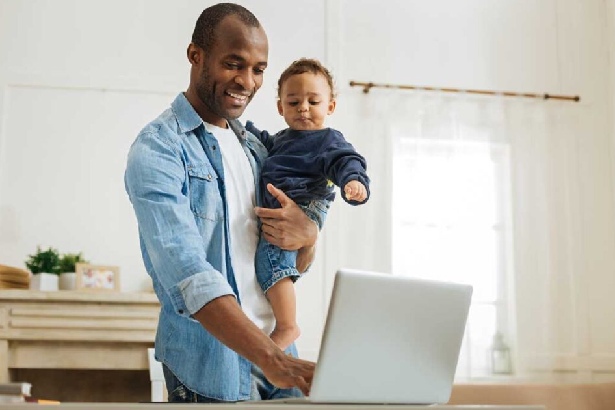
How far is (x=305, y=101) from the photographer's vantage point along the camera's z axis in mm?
2061

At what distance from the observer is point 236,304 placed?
1313mm

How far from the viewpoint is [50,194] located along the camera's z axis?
4301mm

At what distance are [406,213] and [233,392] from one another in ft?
10.6

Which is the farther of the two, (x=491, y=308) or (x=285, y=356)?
(x=491, y=308)

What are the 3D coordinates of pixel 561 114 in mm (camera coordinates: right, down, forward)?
(1559, -553, 4936)

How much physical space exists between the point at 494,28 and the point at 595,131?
35.1 inches

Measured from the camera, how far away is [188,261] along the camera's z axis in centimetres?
133

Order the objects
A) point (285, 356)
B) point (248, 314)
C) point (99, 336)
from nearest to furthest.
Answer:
1. point (285, 356)
2. point (248, 314)
3. point (99, 336)

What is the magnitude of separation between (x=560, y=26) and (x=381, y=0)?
1167 mm

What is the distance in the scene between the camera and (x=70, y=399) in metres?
4.09

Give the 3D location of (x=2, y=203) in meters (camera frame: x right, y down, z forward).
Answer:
(-1.60, -0.01, 4.26)

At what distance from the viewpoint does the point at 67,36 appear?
4532mm

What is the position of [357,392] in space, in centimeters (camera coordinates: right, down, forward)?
(7, 25, 108)

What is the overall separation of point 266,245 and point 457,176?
317 centimetres

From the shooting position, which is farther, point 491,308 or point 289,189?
point 491,308

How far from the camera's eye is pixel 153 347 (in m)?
3.76

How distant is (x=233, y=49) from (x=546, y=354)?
354 centimetres

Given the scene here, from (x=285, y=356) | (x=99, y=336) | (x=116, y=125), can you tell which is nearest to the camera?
(x=285, y=356)

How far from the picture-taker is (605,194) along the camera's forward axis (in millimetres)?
4921

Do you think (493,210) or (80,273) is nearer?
(80,273)

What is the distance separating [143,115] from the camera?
445 centimetres

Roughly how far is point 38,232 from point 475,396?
2.38 m
